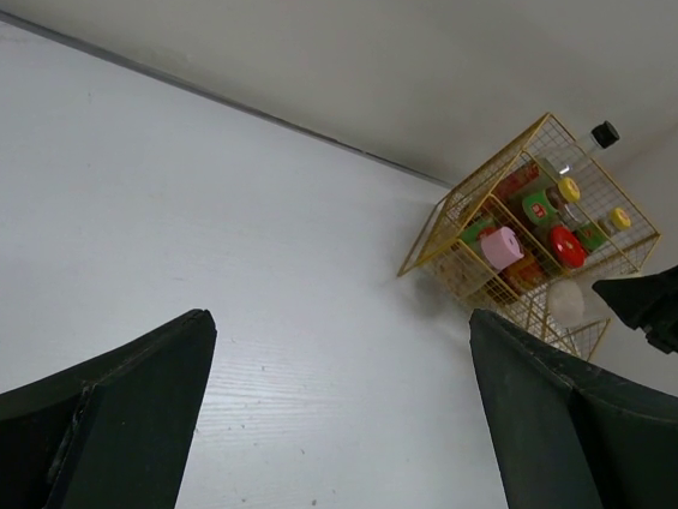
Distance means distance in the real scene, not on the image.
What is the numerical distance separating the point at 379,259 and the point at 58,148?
398 mm

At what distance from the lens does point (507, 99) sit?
0.735m

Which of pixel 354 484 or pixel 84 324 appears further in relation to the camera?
pixel 354 484

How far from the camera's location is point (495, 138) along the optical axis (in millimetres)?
813

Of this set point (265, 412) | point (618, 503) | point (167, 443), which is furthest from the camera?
point (265, 412)

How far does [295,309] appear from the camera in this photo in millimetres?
535

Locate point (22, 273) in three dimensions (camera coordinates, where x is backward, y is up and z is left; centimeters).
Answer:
(-39.6, -1.6, 26.1)

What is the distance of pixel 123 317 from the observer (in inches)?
16.66

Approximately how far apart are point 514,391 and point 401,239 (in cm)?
60.6

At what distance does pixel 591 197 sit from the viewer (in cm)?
68.1

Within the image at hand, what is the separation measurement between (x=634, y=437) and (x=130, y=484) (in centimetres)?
9.2

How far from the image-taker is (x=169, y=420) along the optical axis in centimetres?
11.5

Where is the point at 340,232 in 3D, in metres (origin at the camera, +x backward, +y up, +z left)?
(-0.640, 0.030, -0.002)

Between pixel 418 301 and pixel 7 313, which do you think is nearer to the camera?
pixel 7 313

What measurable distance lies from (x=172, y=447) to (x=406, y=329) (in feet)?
1.715

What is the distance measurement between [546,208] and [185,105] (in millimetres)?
477

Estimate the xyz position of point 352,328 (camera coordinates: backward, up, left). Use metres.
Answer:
(-0.567, -0.090, -0.017)

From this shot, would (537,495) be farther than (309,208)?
No

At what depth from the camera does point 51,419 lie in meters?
0.072

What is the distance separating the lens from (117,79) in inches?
21.74

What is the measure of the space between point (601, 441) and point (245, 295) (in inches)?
18.11

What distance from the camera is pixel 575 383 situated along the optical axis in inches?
3.26

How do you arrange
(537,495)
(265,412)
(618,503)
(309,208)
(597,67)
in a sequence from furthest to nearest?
1. (597,67)
2. (309,208)
3. (265,412)
4. (537,495)
5. (618,503)
